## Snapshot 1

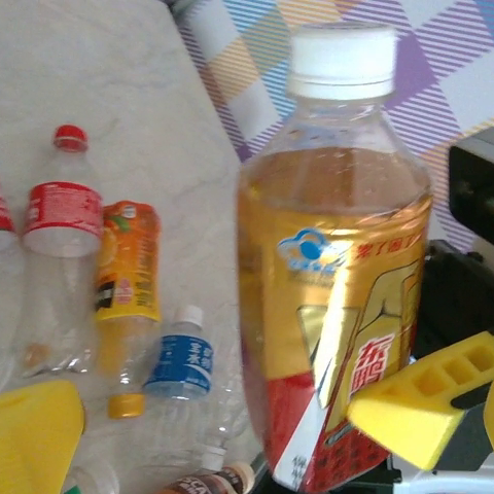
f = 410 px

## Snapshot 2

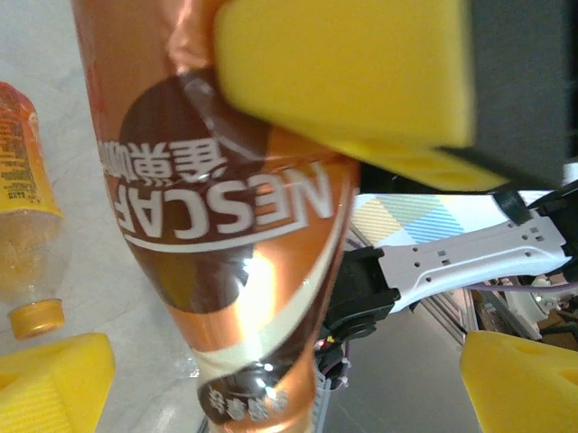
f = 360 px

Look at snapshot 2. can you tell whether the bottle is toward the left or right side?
left
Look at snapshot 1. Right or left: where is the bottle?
right
